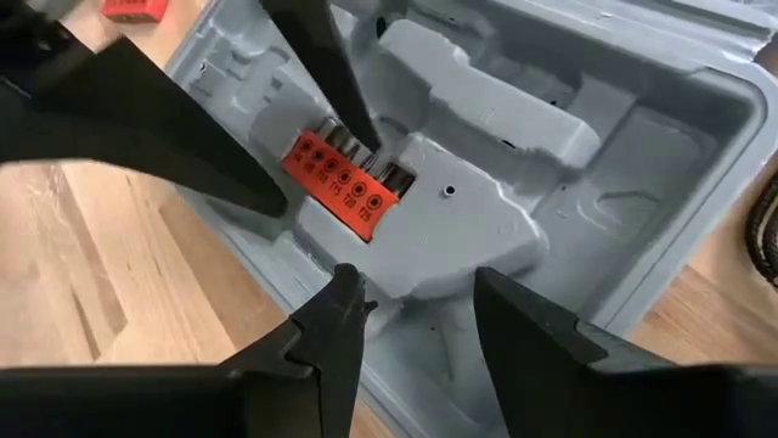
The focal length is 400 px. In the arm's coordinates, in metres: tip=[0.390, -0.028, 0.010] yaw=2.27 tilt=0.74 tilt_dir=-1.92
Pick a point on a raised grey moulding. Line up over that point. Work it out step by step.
Raised grey moulding: pixel (462, 225)
Where the gripper would land: (434, 290)
Offset right in the picture ≈ 0.008 m
Offset up in the picture ≈ 0.018 m
Picture right, in the arm's axes = (cos(yaw), sin(yaw)) = (cos(2.27), sin(2.27)) = (-0.644, 0.765)
Picture up, in the arm's axes = (-sin(yaw), cos(yaw)) = (-0.765, -0.644)
Move = offset right * picture right + offset up * picture up = 0.008 * (-0.644, 0.765) + 0.018 * (-0.765, -0.644) = (-0.019, -0.005) m
Goal = tip + move = (0.390, -0.028) + (-0.019, -0.005) = (0.371, -0.033) m
Length of the move = sqrt((-0.019)^2 + (-0.005)^2) = 0.01965 m
Lined up before moving (within 0.02 m)? 0.01965 < 0.02, so yes
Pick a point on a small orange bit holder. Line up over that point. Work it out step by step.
Small orange bit holder: pixel (347, 180)
Where the gripper would land: (434, 290)
Offset right in the picture ≈ -0.031 m
Offset up in the picture ≈ 0.038 m
Picture right, in the arm's axes = (cos(yaw), sin(yaw)) = (cos(2.27), sin(2.27)) = (-0.644, 0.765)
Picture up, in the arm's axes = (-sin(yaw), cos(yaw)) = (-0.765, -0.644)
Move = offset right * picture right + offset up * picture up = -0.031 * (-0.644, 0.765) + 0.038 * (-0.765, -0.644) = (-0.009, -0.048) m
Goal = tip + move = (0.390, -0.028) + (-0.009, -0.048) = (0.381, -0.076) m
Length of the move = sqrt((-0.009)^2 + (-0.048)^2) = 0.049 m
Lined up before moving (within 0.02 m)? 0.049 >= 0.02, so no
